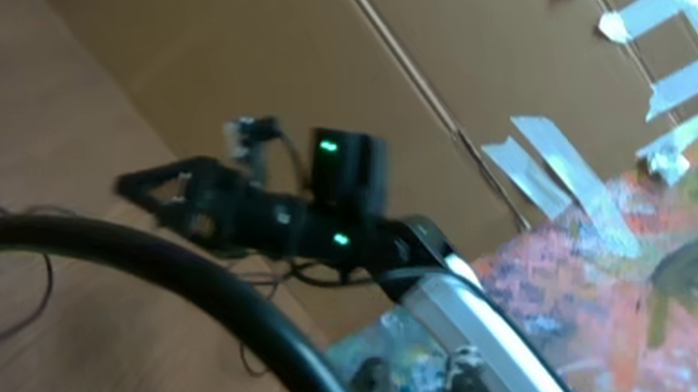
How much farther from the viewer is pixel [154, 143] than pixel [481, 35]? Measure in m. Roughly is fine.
0.15 m
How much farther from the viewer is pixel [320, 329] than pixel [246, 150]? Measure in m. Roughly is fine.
0.57 m
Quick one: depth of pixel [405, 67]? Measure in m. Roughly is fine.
0.95 m
